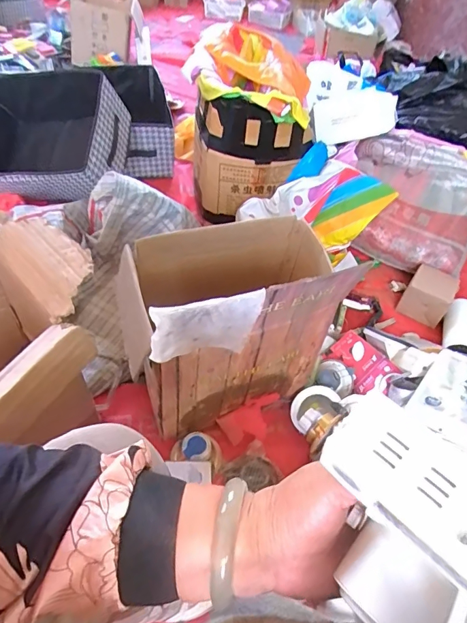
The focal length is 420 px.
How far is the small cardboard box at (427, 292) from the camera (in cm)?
113.6
